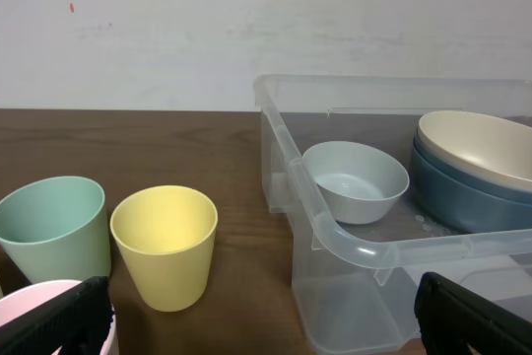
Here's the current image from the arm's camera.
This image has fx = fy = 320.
Split the photo with one vertical cut so the yellow cup at [164, 220] and the grey-green cup at [48, 223] land in different parts: is the yellow cup at [164, 220] in the right or left part? Right.
A mislabeled point sits on the grey-green cup at [48, 223] although it was supposed to mark the yellow cup at [164, 220]. Is the mistake an offset to the right or left? Left.
